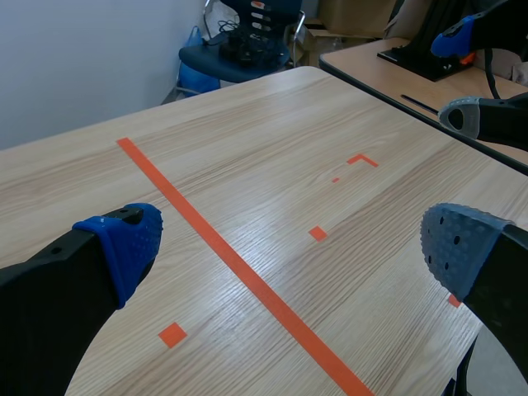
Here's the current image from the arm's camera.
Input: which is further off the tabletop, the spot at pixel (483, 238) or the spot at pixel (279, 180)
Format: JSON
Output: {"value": "spot at pixel (483, 238)"}
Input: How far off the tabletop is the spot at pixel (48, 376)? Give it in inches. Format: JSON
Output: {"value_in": 9}
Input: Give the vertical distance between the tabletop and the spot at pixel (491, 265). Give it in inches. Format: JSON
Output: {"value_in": 10}
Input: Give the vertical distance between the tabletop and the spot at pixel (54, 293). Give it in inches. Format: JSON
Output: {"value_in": 10}
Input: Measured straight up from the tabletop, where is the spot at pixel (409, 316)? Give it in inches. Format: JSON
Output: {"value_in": 0}
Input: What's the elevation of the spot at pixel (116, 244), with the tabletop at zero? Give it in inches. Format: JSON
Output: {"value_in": 10}
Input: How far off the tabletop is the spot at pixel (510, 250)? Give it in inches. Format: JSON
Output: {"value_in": 10}
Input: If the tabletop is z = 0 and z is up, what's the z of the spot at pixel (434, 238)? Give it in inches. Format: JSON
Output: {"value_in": 10}
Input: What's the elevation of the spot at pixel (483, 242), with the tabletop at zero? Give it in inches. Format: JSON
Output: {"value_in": 10}
